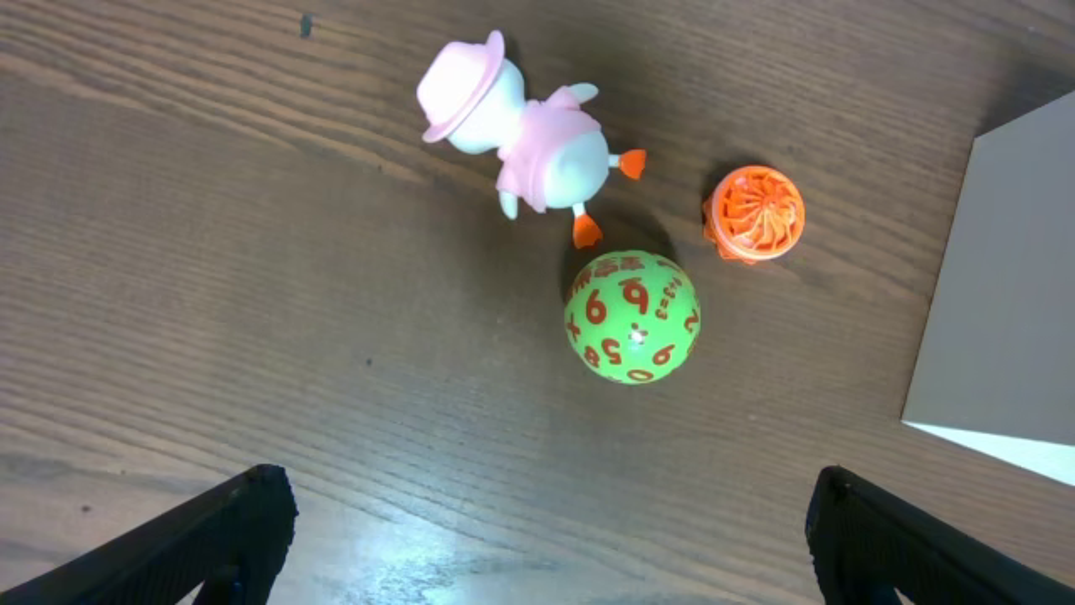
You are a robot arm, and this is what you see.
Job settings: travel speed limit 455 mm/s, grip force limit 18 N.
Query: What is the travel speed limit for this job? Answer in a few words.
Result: 455 mm/s
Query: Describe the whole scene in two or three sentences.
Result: A dark brown surface with visible wood grain holds a small duck-like figure in a pink hat and top, a green ball with red numbers, and a small round orange object with a swirled top. Part of a grey box-like object shows at the right edge. Two black gripper fingers reach in from the bottom corners.
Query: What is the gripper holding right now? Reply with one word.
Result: Nothing
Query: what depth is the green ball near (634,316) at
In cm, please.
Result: approximately 24.2 cm
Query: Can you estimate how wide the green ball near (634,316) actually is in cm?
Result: approximately 6.2 cm
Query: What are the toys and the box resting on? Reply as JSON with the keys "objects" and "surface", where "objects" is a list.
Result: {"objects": ["toys", "box"], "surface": "wooden tabletop"}
